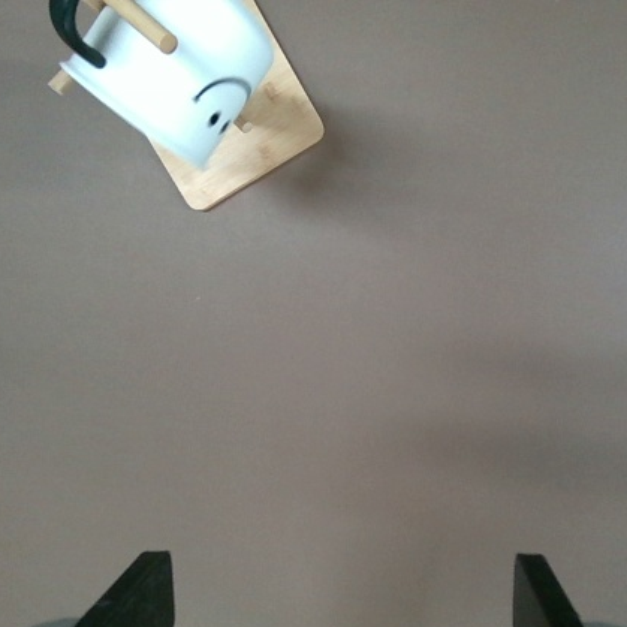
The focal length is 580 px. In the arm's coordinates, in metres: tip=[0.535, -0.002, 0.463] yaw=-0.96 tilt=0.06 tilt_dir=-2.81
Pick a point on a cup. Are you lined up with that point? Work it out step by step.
Cup: pixel (184, 96)
Spot straight below the gripper: (377, 362)
Gap right in the image ~ -0.098 m
Gap up in the image ~ 0.189 m
Image right, in the arm's axes = (cos(yaw), sin(yaw)) = (cos(-0.96), sin(-0.96)) = (0.574, -0.819)
Image up, in the arm's axes = (-sin(yaw), cos(yaw)) = (0.819, 0.574)
Move = gap right * image right + gap up * image up = -0.098 * (0.574, -0.819) + 0.189 * (0.819, 0.574) = (0.099, 0.189) m
Target = tip + move = (0.535, -0.002) + (0.099, 0.189) = (0.634, 0.187) m
Length of the move = sqrt(0.099**2 + 0.189**2) = 0.213 m
Lined up (within 0.02 m)? 0.213 >= 0.02, so no
